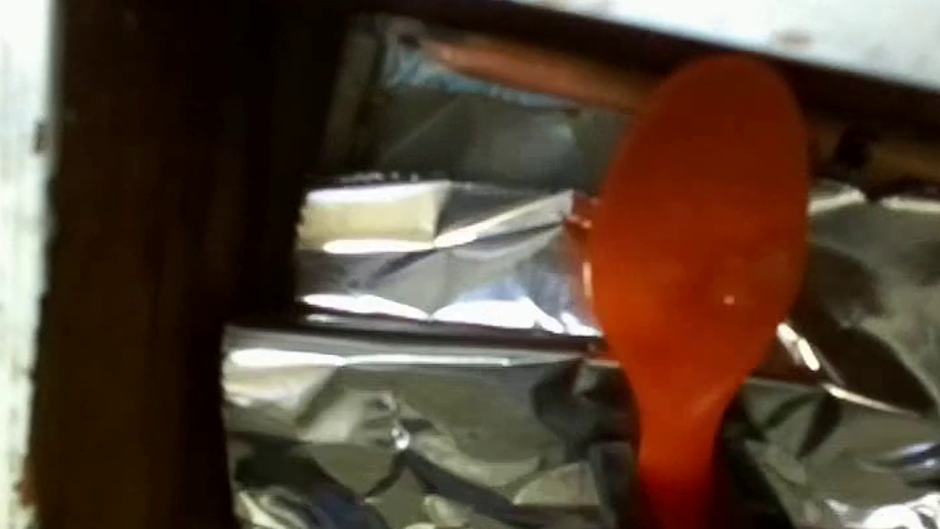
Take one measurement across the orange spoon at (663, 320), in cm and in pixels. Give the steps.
Actual size ≈ 2.8 cm
Edges: (589, 299), (767, 351)
Apparent size = sqrt((767 - 589)^2 + (351 - 299)^2) = 185 px
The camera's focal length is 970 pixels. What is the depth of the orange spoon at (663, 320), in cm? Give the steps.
Depth = focal length * actual size / apparent size = 970 * 2.8 / 185 = 14.7 cm
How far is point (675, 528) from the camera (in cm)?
15.7
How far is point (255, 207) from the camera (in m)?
0.176
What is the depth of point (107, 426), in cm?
13.6
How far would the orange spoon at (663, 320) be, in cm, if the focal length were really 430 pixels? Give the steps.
Depth = focal length * actual size / apparent size = 430 * 2.8 / 185 = 6.5 cm
